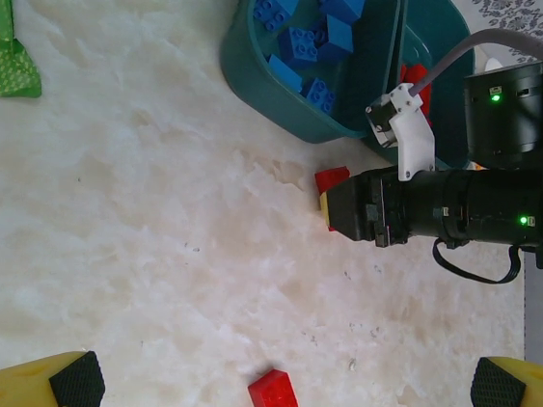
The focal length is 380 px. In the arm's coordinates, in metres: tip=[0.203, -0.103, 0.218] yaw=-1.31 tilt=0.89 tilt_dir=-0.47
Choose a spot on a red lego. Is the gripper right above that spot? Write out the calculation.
Red lego: pixel (272, 394)
Spot straight below the gripper: (87, 322)
Error right in the picture ≈ 0.144 m
Error up in the picture ≈ -0.063 m
Picture right, in the arm's axes = (cos(yaw), sin(yaw)) = (cos(-1.31), sin(-1.31)) = (0.258, -0.966)
Picture up, in the arm's axes = (-sin(yaw), cos(yaw)) = (0.966, 0.258)
Move = error right · picture right + error up · picture up = 0.144 · (0.258, -0.966) + (-0.063) · (0.966, 0.258) = (-0.024, -0.155) m
Target = tip + move = (0.203, -0.103) + (-0.024, -0.155) = (0.179, -0.258) m
Distance to move = √((-0.024)² + (-0.155)²) = 0.157 m
Lined up (within 0.02 m)? 0.157 ≥ 0.02, so no
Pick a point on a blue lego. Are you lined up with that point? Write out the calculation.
Blue lego: pixel (297, 48)
Spot straight below the gripper: (87, 322)
Error right in the picture ≈ 0.159 m
Error up in the picture ≈ 0.260 m
Picture right, in the arm's axes = (cos(yaw), sin(yaw)) = (cos(-1.31), sin(-1.31)) = (0.258, -0.966)
Picture up, in the arm's axes = (-sin(yaw), cos(yaw)) = (0.966, 0.258)
Move = error right · picture right + error up · picture up = 0.159 · (0.258, -0.966) + 0.260 · (0.966, 0.258) = (0.292, -0.087) m
Target = tip + move = (0.203, -0.103) + (0.292, -0.087) = (0.495, -0.190) m
Distance to move = √(0.292² + (-0.087)²) = 0.305 m
Lined up (within 0.02 m)? 0.305 ≥ 0.02, so no
